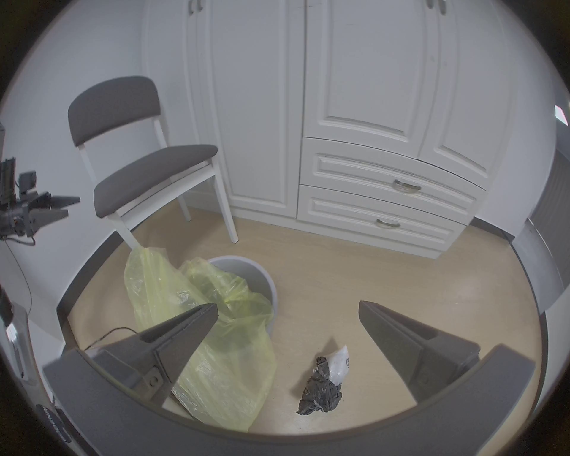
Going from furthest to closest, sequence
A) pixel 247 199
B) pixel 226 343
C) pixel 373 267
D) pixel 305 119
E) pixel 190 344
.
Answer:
pixel 247 199, pixel 373 267, pixel 305 119, pixel 226 343, pixel 190 344

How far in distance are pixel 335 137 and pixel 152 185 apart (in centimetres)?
53.2

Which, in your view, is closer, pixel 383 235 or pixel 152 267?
pixel 152 267

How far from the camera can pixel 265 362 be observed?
0.684ft

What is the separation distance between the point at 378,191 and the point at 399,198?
0.09 meters

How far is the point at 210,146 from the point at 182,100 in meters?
0.34

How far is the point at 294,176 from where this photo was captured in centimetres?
57.8

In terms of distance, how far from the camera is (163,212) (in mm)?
910

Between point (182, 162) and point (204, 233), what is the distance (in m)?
0.50

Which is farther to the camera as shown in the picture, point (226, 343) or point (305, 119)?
point (305, 119)

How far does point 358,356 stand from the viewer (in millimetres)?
367

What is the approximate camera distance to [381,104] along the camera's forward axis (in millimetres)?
327

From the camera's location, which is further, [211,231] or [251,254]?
[211,231]

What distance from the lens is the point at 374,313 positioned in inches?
2.82

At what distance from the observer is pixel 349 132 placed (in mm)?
414

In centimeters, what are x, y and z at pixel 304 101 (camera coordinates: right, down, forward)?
(6.0, -39.1, 39.2)

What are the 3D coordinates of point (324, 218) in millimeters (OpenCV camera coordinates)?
(175, -44, 665)

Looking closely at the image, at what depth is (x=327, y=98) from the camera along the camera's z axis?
1.205 feet

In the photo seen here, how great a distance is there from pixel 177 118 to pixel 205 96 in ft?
0.67

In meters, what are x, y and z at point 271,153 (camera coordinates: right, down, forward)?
(-0.049, -0.281, 0.542)

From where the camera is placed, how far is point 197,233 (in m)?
0.76

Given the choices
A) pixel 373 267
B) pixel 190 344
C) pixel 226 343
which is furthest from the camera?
pixel 373 267

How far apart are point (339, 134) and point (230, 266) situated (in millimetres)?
506
